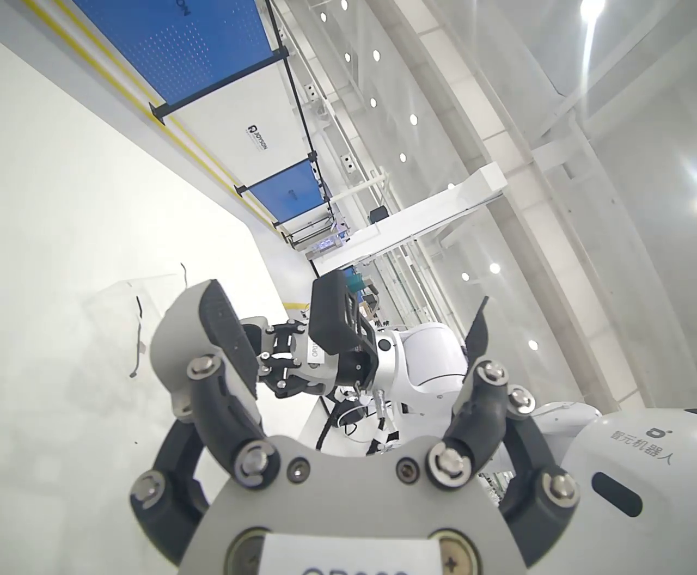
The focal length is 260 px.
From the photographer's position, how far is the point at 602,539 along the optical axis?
220 mm

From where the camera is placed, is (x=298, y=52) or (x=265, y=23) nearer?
(x=265, y=23)

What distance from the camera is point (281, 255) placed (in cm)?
415.7

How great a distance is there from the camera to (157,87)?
5.999ft

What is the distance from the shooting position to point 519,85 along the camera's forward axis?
356.5cm

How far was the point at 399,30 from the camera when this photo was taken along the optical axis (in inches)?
174.80

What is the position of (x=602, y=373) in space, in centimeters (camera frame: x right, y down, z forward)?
(376.3, 131.5, 370.6)

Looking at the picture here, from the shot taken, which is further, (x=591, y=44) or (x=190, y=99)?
(x=591, y=44)

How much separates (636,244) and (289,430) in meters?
4.612

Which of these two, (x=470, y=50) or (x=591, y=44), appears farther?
(x=470, y=50)

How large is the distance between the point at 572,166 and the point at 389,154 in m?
3.507

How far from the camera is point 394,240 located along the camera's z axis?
4.535 metres

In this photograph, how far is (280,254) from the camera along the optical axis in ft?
13.753

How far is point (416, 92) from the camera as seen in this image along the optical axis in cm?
475.1

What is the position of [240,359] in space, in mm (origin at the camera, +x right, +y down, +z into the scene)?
(-42, 27, 96)

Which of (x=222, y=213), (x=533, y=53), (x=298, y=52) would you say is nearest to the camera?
(x=222, y=213)

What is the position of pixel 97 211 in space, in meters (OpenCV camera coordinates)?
(-0.305, -0.090, 0.291)

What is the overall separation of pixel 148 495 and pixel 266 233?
414.7cm

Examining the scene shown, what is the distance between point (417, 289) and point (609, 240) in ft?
11.700

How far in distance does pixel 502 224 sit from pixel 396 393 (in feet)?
16.740

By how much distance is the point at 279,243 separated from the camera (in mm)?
4499

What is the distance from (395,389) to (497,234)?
5.254 meters

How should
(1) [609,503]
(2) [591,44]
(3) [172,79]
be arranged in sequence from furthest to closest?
(2) [591,44] > (3) [172,79] > (1) [609,503]
